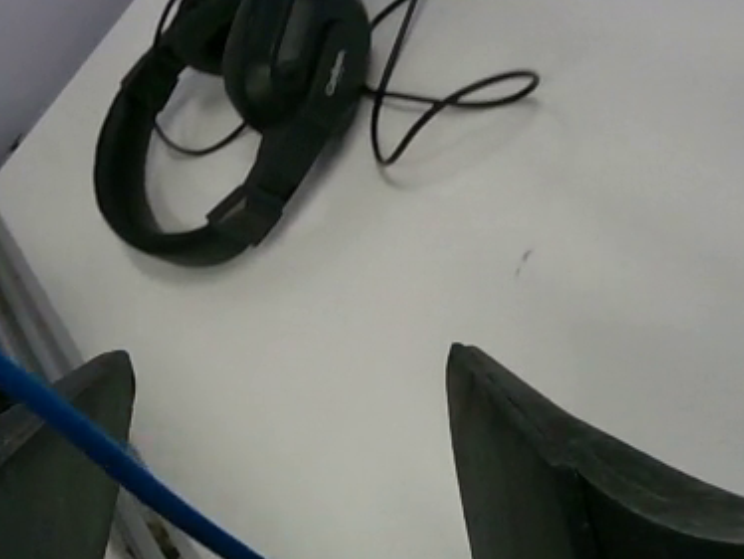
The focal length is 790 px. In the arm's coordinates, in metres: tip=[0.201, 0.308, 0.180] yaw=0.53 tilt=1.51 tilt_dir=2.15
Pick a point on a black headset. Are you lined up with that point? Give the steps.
Black headset: pixel (265, 20)
Where the gripper would land if it went straight down: (572, 555)
Error right in the picture ≈ -0.070 m
Error up in the picture ≈ 0.233 m
Picture right, in the arm's axes = (cos(yaw), sin(yaw)) = (cos(0.53), sin(0.53)) = (0.863, 0.506)
Picture up, in the arm's axes = (-sin(yaw), cos(yaw)) = (-0.506, 0.863)
Move = error right × picture right + error up × picture up = -0.070 × (0.863, 0.506) + 0.233 × (-0.506, 0.863) = (-0.178, 0.166) m
Goal = tip + move = (0.201, 0.308) + (-0.178, 0.166) = (0.023, 0.474) m
Distance to move = √((-0.178)² + 0.166²) = 0.243 m
Lined up (within 0.02 m)? 0.243 ≥ 0.02, so no
